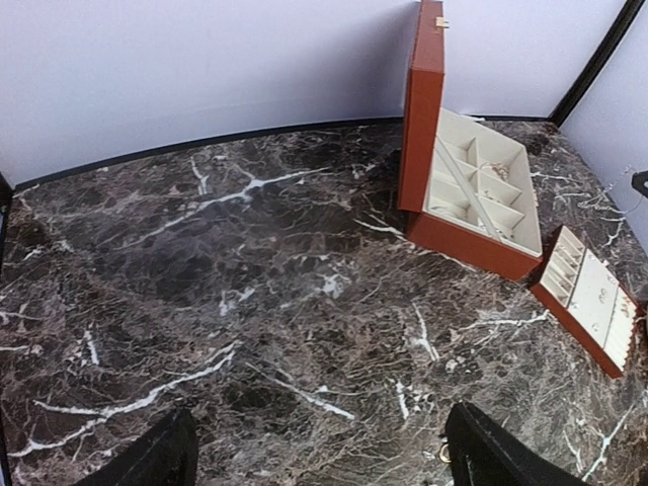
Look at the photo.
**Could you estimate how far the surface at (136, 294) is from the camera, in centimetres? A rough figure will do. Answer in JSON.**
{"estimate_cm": 33}

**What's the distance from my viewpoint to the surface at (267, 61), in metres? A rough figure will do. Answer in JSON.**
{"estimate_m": 0.40}

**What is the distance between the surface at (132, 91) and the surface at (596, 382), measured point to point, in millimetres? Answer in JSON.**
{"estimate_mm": 737}

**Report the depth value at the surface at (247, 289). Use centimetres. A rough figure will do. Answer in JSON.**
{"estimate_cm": 36}

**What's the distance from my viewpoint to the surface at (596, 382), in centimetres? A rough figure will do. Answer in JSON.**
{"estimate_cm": 35}

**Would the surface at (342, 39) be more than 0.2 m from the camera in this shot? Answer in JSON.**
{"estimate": true}

